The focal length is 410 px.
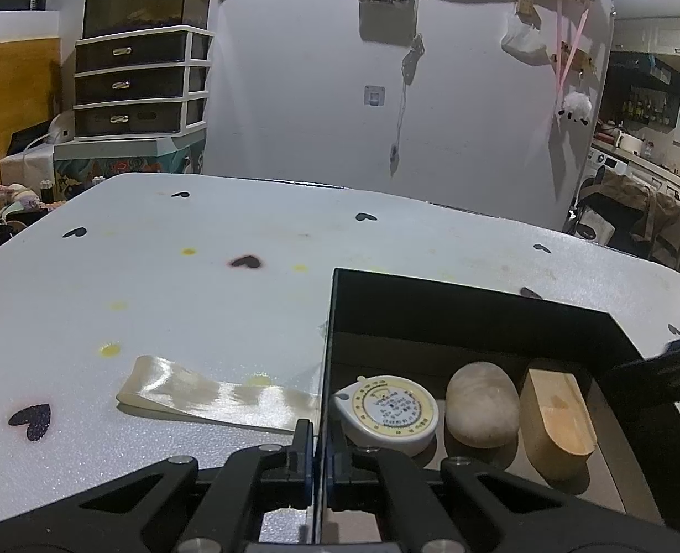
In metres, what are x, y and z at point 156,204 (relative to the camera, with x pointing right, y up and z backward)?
(-0.234, 0.099, -0.491)

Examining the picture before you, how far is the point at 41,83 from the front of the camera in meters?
0.932

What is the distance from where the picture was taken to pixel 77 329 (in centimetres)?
25.6

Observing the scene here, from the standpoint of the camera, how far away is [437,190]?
116.0 centimetres

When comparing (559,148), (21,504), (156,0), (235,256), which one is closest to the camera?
(21,504)

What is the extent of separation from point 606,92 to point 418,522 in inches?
146.56

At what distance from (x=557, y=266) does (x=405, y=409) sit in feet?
1.258

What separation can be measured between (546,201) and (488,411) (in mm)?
1129

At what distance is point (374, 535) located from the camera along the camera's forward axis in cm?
15.8

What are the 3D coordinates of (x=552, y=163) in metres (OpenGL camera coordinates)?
(0.629, 0.355, -1.089)

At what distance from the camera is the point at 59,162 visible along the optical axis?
0.858 metres

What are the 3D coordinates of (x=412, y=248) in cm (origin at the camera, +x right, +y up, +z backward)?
(8.0, 3.2, -45.4)

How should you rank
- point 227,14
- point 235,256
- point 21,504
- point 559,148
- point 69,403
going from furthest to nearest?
point 559,148 → point 227,14 → point 235,256 → point 69,403 → point 21,504

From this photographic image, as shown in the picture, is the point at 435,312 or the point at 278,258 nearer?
the point at 435,312

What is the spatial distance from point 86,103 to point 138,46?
0.682 ft

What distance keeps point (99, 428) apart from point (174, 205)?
0.359 metres

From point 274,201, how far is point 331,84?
67.7 cm

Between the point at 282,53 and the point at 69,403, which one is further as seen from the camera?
the point at 282,53

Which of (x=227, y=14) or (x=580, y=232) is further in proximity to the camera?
(x=580, y=232)

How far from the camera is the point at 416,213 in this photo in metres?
0.565

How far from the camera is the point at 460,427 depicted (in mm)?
200

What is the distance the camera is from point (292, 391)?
0.773 ft

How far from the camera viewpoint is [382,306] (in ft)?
0.804
